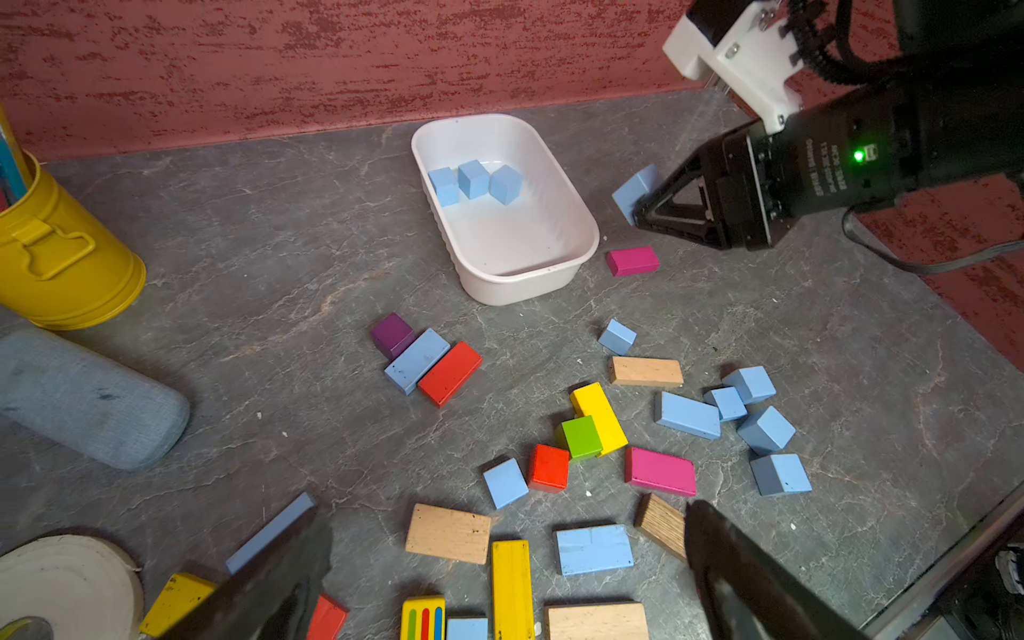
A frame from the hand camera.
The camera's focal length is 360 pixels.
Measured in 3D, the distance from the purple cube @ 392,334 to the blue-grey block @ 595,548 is 244 millimetres.
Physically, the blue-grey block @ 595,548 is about 59 millimetres in length.
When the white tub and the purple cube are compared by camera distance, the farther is the white tub.
